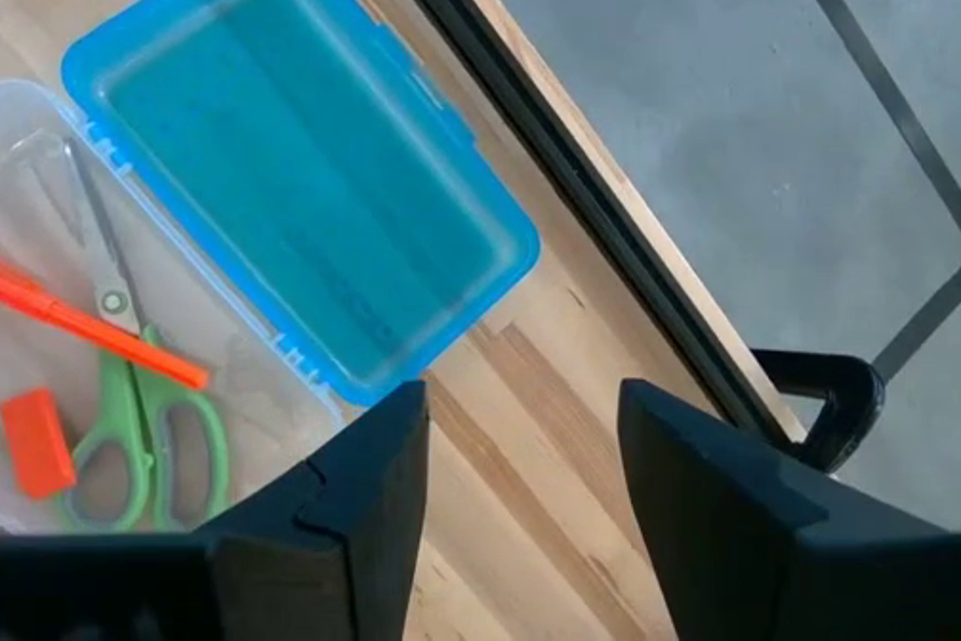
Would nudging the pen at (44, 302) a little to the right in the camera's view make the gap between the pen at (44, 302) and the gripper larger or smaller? Smaller.
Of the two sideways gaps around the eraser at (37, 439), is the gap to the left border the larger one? No.
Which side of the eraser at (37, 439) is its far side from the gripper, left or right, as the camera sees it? Left.
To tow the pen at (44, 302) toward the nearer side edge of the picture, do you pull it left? Yes.
